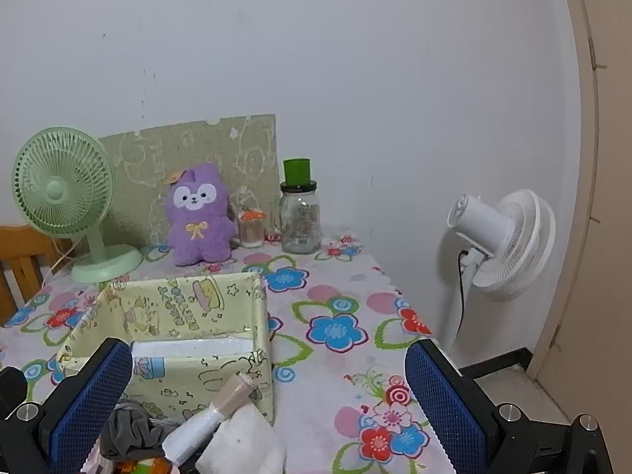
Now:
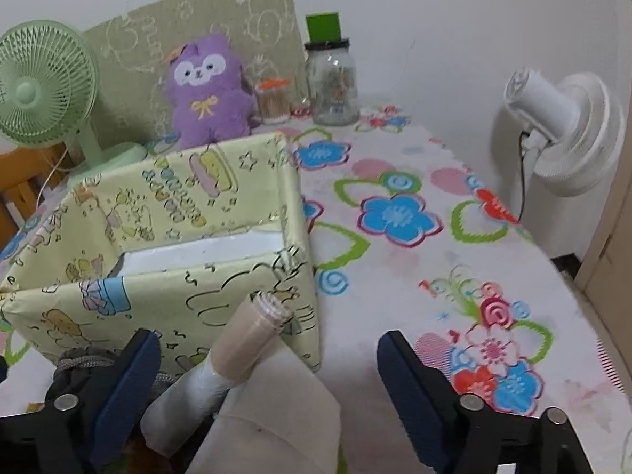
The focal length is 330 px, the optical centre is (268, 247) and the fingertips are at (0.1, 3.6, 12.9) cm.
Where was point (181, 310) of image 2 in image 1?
[194, 379]
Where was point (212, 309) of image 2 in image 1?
[212, 380]
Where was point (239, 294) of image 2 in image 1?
[229, 373]
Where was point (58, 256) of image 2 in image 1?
[95, 337]
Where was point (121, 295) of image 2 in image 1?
[160, 368]
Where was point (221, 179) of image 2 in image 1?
[213, 300]
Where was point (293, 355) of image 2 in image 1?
[257, 411]
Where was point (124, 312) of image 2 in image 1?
[158, 378]
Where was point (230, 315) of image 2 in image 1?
[223, 384]
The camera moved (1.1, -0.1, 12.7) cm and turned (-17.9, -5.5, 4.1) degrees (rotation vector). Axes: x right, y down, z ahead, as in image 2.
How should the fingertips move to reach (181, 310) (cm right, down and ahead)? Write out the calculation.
Same point in image 1: (194, 379)
Lens distortion: small
With the camera's turn undone = (194, 379) rotated by (17.9, 5.5, -4.1) degrees = (236, 272)
Shift in x = 236 - 181 = 55 px
Pixels from centre = 236 - 268 = -32 px
Depth = (focal length * move right - pixels from centre * move ahead) / shift = (330 * 1.1 - (-32) * 12.7) / 55 = (363 - (-406.4)) / 55 = 769.4 / 55 = 14.0 cm
Right of the camera = (x - centre x) * depth / focal length = (181 - 268) * 14.0 / 330 = -3.7 cm
Down from the camera = (y - centre y) * depth / focal length = (310 - 247) * 14.0 / 330 = 2.7 cm
From the fingertips = (right, down, depth) - fingertips = (-3.7, 2.7, 14.0) - (0.1, 3.6, 12.9) = (-3.8, -0.9, 1.1) cm
Between the fingers? maybe
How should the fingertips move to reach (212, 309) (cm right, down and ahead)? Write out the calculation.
Same point in image 1: (212, 380)
Lens distortion: too large to triangulate
Depth by eye ~ 14.7 cm
Right of the camera = (x - centre x) * depth / focal length = (212 - 268) * 14.7 / 330 = -2.5 cm
Down from the camera = (y - centre y) * depth / focal length = (309 - 247) * 14.7 / 330 = 2.8 cm
From the fingertips = (right, down, depth) - fingertips = (-2.5, 2.8, 14.7) - (0.1, 3.6, 12.9) = (-2.6, -0.8, 1.8) cm
Between the fingers? no
